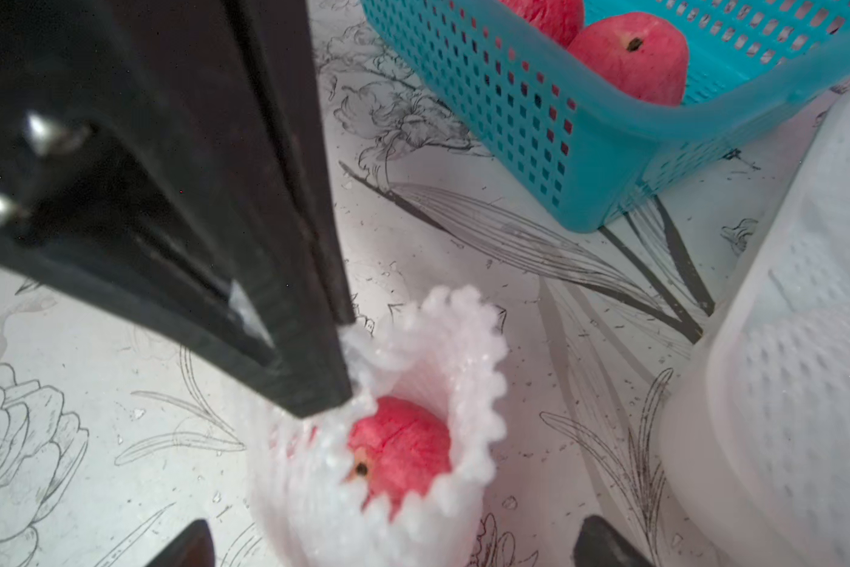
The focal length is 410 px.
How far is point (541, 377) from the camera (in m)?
0.211
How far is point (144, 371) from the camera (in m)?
0.227
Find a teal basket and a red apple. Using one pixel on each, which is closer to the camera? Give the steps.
Teal basket: at (785, 22), depth ≈ 27.0 cm
Red apple: at (631, 48), depth ≈ 22.0 cm
Compare the depths: 22.0 < 27.0
Closer to the camera: red apple
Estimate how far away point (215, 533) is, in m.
0.187
